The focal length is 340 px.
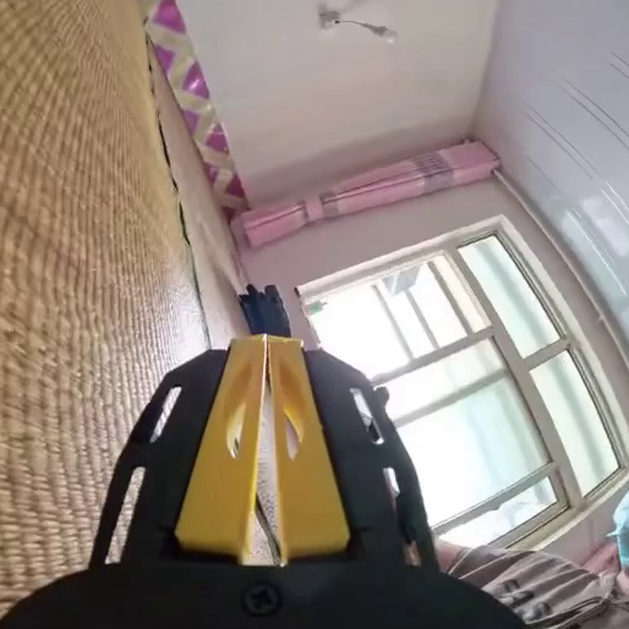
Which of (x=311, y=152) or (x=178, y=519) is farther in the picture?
(x=311, y=152)

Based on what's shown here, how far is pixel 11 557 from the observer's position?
0.049 m

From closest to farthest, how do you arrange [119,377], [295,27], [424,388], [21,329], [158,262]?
[21,329] < [119,377] < [158,262] < [295,27] < [424,388]

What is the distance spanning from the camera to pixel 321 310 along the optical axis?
2.104 meters

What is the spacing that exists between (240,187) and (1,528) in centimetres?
226.1

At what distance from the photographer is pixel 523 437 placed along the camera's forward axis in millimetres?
1770

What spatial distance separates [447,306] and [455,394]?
1.880 ft

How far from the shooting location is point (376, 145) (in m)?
2.199

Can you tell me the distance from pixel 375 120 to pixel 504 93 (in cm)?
95.4

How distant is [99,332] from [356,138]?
230.8 cm

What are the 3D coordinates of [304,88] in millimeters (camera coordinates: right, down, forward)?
(-27, -1251, 1683)

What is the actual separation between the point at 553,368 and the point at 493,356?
46.4cm

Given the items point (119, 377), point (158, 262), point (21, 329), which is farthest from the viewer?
point (158, 262)

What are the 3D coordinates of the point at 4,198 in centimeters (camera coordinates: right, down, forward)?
(-11.9, -4.8, 9.5)

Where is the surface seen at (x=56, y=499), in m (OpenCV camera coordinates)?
(-0.078, 0.057, 0.076)

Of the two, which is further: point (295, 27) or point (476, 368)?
point (476, 368)

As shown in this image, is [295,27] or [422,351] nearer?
[295,27]

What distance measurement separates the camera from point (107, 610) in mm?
35

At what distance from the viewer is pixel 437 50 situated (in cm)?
167.7

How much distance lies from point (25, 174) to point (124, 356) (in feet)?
0.346

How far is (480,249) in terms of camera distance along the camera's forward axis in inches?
91.65

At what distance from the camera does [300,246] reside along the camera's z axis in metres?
2.164

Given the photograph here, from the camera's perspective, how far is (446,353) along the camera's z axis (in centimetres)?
197.8
